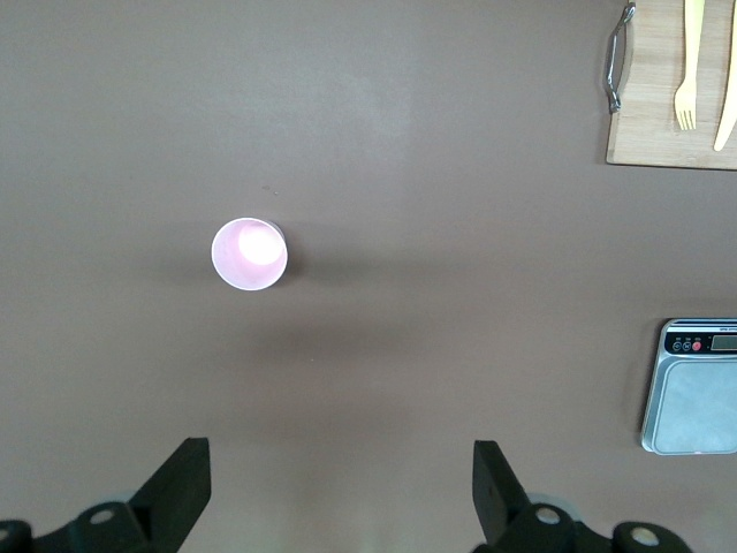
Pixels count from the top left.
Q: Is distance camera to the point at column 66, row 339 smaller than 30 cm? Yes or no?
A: No
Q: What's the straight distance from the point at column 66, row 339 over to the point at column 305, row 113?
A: Around 0.397 m
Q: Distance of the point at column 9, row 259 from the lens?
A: Around 0.510 m
